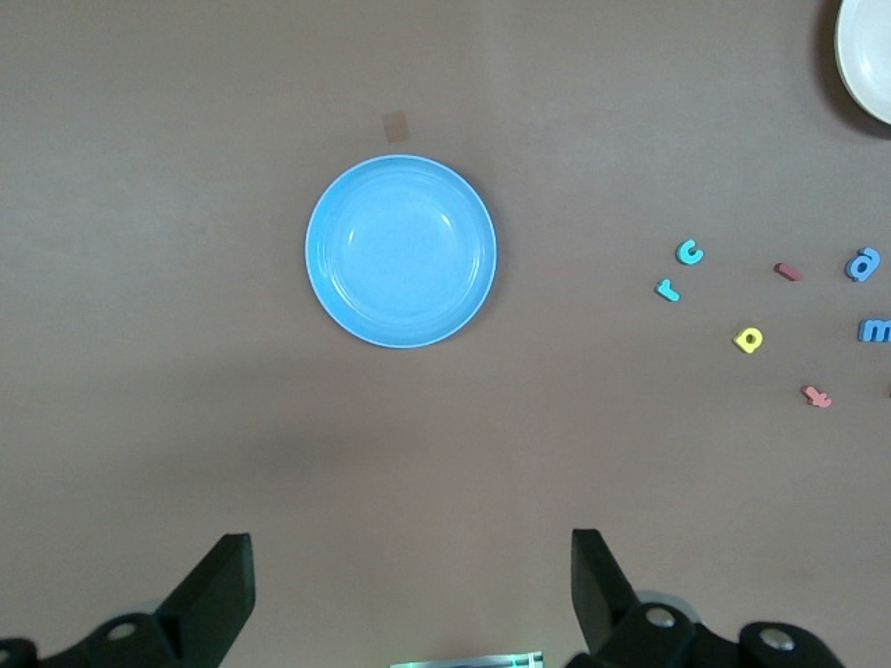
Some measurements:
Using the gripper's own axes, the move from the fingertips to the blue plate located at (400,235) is 4.3 cm to the left, 13.6 cm up and 42.2 cm forward.
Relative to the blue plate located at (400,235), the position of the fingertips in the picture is lower.
